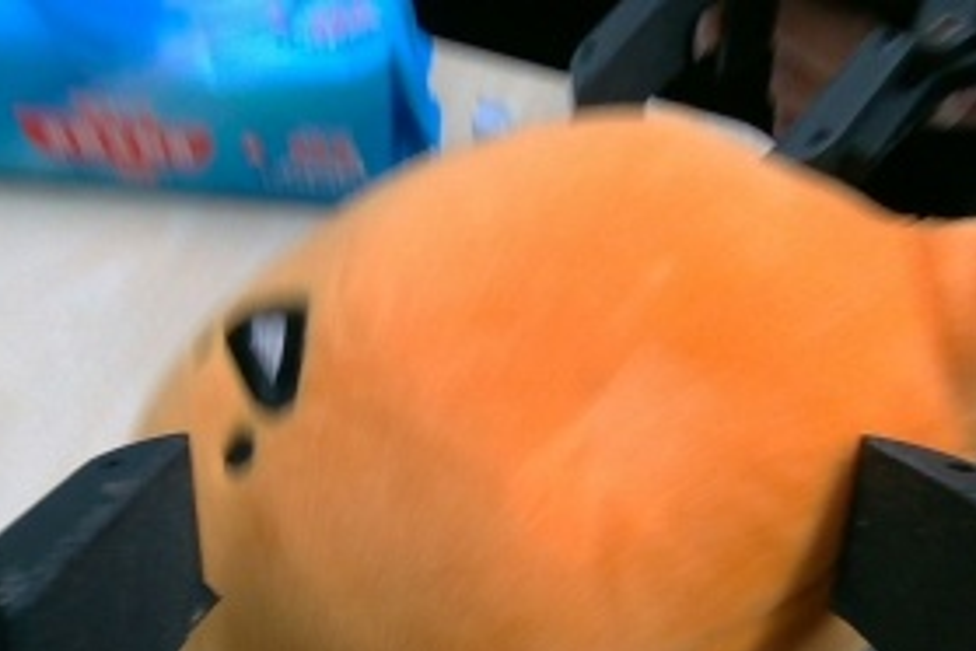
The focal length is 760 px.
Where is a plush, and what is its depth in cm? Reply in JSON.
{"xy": [529, 397], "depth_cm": 10.9}
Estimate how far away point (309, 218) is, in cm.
28.3
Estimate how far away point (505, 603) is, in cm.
10.2
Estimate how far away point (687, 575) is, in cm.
10.3
